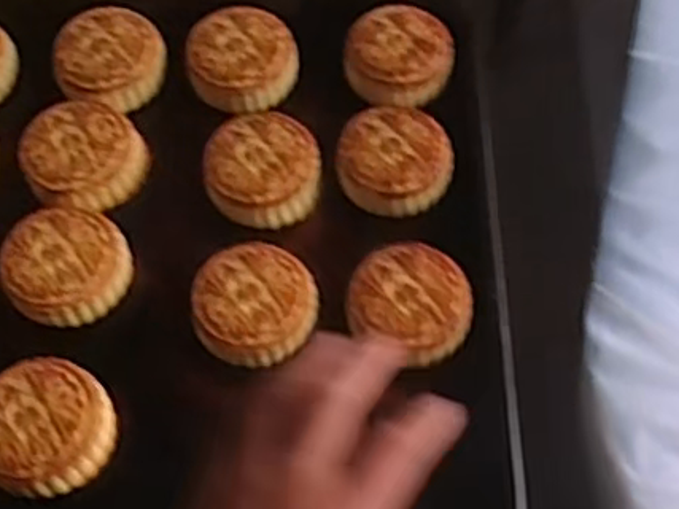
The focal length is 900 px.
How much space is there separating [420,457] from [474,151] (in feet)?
0.906

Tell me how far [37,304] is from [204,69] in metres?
0.193

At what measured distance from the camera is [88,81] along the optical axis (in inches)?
24.44

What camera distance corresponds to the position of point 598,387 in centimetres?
59.6

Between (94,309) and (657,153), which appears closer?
(94,309)

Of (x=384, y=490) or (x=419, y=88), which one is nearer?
(x=384, y=490)

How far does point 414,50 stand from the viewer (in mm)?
628

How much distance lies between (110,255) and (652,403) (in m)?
0.362

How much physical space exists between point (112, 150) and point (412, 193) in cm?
19.8

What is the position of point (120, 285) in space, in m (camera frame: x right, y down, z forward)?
(-0.136, 0.019, 0.569)

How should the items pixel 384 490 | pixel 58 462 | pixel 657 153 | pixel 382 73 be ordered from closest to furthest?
pixel 384 490 < pixel 58 462 < pixel 382 73 < pixel 657 153

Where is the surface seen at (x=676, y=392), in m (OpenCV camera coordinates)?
(0.224, 0.091, 0.591)

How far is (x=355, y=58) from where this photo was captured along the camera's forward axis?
628 mm

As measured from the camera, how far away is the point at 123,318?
0.855 m

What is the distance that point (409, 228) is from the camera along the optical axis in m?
0.591

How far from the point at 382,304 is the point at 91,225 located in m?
0.190

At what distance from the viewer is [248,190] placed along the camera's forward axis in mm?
580

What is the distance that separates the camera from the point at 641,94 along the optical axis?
0.708 metres

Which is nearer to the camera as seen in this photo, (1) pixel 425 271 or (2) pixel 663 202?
(1) pixel 425 271

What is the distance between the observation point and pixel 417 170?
0.585m

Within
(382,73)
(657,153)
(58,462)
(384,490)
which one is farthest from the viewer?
(657,153)

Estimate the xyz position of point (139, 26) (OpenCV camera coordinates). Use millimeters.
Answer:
(-140, -159, 636)

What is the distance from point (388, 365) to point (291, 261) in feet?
0.548
